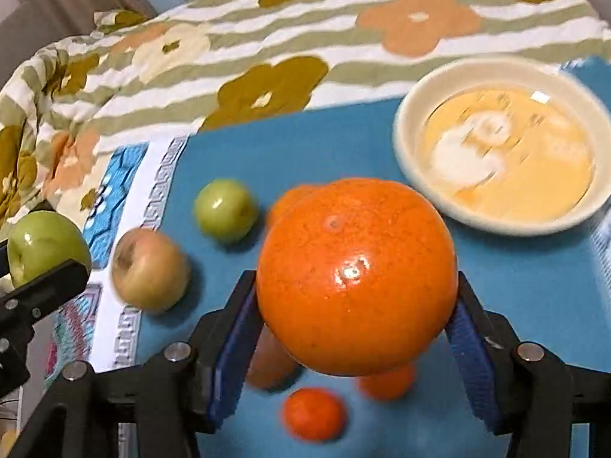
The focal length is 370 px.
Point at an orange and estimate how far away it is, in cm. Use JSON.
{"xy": [356, 278], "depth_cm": 8.5}
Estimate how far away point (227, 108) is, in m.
0.742
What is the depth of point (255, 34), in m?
0.908
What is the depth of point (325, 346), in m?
0.085
